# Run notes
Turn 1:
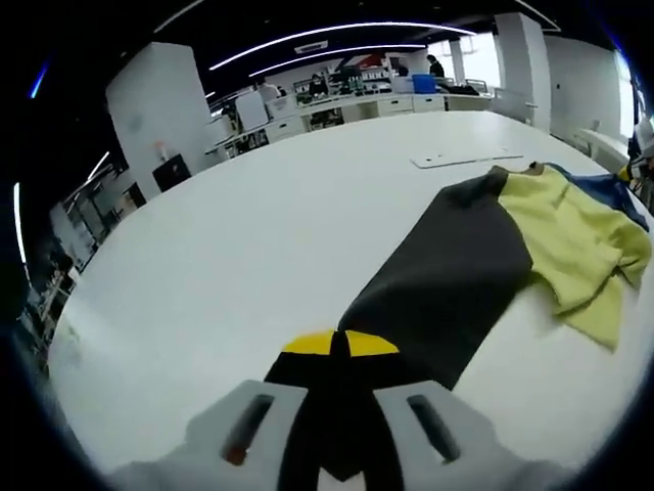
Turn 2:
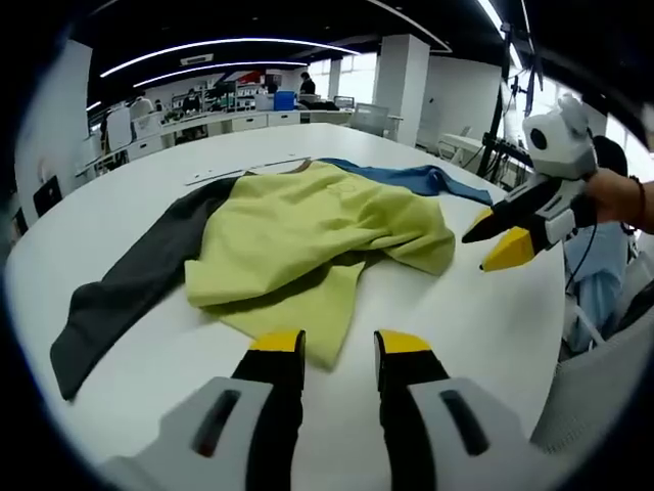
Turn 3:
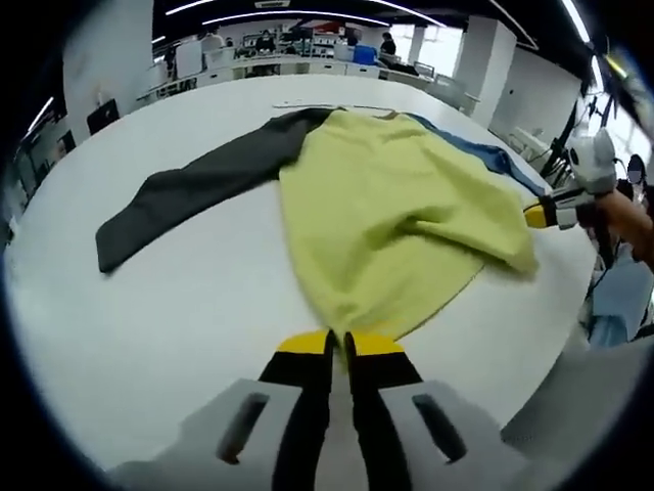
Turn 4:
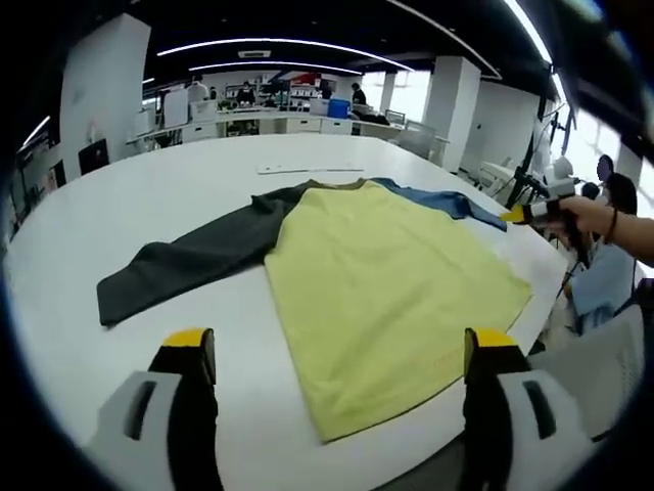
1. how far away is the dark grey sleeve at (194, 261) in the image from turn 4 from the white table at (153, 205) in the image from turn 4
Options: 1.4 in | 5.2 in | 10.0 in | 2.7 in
10.0 in
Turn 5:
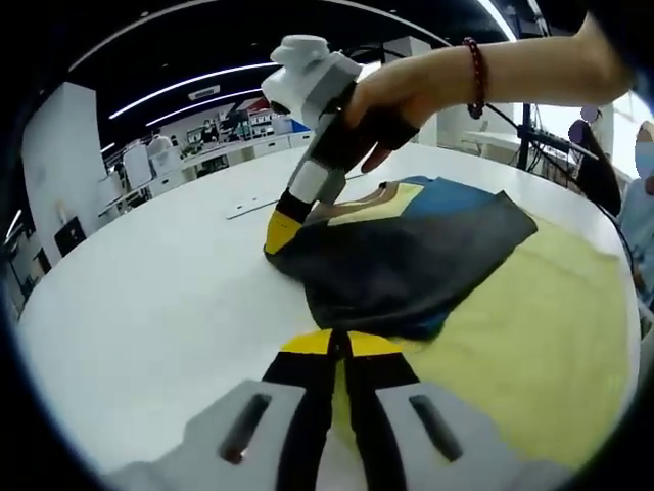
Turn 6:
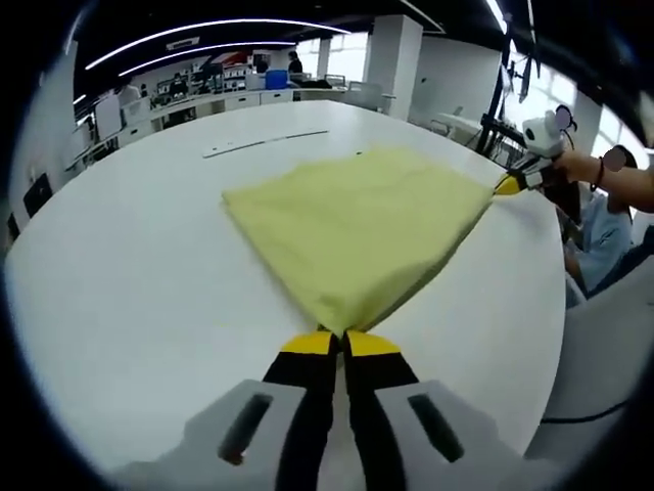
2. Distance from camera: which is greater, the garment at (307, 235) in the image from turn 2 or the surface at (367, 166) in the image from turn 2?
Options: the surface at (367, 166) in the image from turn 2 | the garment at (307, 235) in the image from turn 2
the surface at (367, 166) in the image from turn 2
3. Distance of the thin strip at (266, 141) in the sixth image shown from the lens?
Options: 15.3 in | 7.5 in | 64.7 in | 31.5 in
15.3 in
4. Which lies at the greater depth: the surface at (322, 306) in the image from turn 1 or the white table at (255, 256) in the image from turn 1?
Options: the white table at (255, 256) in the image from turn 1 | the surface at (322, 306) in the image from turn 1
the white table at (255, 256) in the image from turn 1
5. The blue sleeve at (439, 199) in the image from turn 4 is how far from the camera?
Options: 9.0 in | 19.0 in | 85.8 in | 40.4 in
19.0 in
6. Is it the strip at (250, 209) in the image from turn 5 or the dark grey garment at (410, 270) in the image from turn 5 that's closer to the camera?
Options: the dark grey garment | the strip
the dark grey garment
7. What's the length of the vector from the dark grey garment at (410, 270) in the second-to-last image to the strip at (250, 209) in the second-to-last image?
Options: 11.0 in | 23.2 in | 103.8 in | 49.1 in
11.0 in
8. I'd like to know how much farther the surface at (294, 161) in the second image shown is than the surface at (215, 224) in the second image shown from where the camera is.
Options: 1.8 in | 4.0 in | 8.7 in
8.7 in
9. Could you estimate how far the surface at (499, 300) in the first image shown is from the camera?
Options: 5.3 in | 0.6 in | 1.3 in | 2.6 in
5.3 in
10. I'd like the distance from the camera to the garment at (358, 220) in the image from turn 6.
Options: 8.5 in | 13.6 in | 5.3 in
8.5 in
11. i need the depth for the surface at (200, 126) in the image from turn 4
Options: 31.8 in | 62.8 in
62.8 in
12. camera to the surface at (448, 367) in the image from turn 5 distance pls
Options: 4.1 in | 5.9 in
4.1 in
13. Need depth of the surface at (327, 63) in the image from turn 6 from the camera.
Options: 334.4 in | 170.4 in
170.4 in
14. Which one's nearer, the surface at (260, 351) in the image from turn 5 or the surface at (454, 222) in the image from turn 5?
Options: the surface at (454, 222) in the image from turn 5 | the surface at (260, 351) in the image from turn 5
the surface at (260, 351) in the image from turn 5
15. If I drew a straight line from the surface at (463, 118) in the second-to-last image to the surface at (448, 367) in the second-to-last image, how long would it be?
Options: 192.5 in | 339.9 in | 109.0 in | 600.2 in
192.5 in
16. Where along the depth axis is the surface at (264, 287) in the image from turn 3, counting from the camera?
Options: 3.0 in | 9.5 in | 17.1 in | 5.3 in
5.3 in
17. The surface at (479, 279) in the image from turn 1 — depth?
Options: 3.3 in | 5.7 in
5.7 in
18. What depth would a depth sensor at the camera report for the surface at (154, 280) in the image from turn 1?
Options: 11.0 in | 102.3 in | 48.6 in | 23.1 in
11.0 in
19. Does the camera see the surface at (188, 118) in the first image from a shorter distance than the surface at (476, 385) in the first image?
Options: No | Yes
No
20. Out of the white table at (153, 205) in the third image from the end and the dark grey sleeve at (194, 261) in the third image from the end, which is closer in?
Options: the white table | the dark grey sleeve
the dark grey sleeve
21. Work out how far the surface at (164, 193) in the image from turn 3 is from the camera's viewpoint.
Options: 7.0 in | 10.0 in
7.0 in
